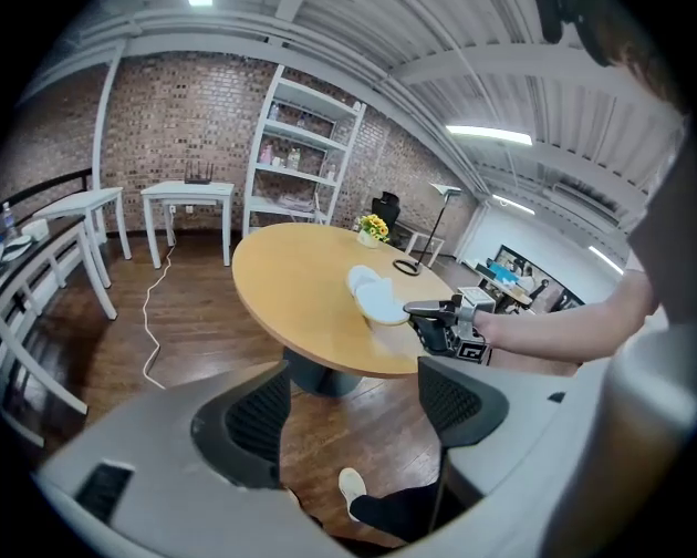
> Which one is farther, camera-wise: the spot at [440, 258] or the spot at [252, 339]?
the spot at [440, 258]
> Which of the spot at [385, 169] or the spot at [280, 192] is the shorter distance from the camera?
the spot at [280, 192]
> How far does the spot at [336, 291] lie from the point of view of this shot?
approximately 1.7 feet
